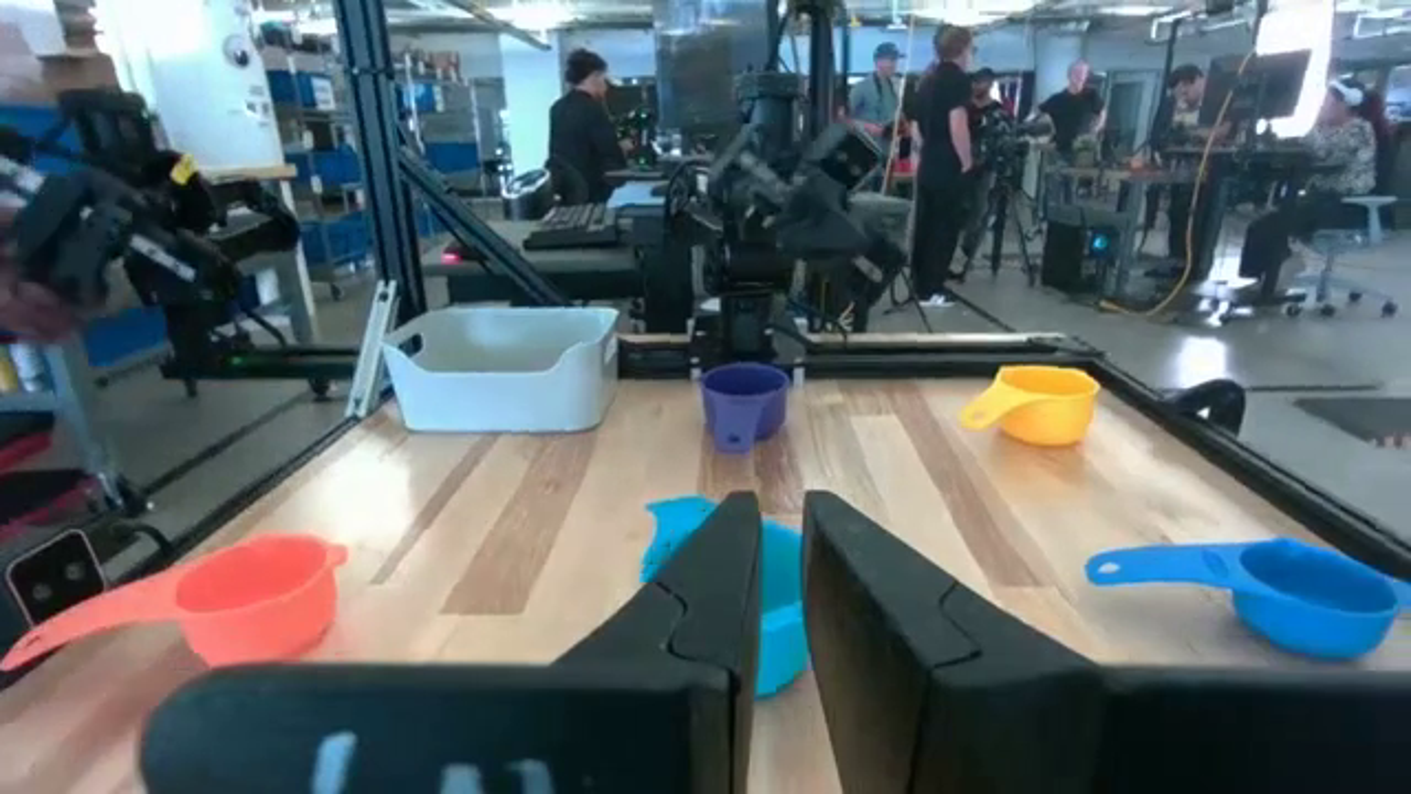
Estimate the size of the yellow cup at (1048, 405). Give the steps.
Physical size ≈ 10.9 cm
Edges: (966, 405), (1094, 405)
Apparent size = 1094 − 966 = 128 px
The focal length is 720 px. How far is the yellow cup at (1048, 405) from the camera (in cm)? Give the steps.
Distance from the camera = focal length × physical size / apparent size = 720 × 10.9 / 128 = 61.3 cm
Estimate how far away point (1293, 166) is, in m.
4.166
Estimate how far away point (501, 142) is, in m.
4.399
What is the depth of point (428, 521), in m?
0.489
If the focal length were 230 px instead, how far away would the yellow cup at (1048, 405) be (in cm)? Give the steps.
Distance from the camera = focal length × physical size / apparent size = 230 × 10.9 / 128 = 19.6 cm
